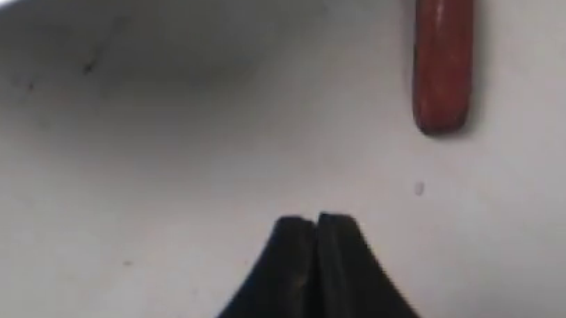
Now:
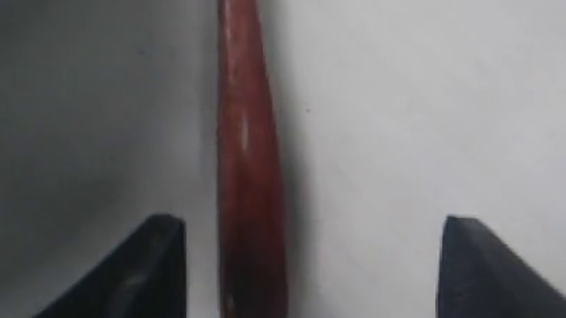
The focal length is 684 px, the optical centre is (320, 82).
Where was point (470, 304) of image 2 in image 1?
on the gripper
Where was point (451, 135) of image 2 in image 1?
out of view
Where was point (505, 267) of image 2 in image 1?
on the gripper
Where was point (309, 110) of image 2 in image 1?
out of view
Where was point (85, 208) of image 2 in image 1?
[307, 12]
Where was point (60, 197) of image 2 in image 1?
[288, 2]
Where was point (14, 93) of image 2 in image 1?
out of view
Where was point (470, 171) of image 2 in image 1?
out of view
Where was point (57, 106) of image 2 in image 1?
out of view
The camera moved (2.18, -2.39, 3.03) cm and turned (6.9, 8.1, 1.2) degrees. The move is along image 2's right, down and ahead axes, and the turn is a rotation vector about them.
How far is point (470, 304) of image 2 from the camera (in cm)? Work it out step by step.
Match in image 1: it moves with the camera, so can't triangulate
Depth by eye ≈ 10.1 cm
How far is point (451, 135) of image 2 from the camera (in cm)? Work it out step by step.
Match in image 1: out of view, so can't triangulate
Depth by eye ≈ 17.8 cm
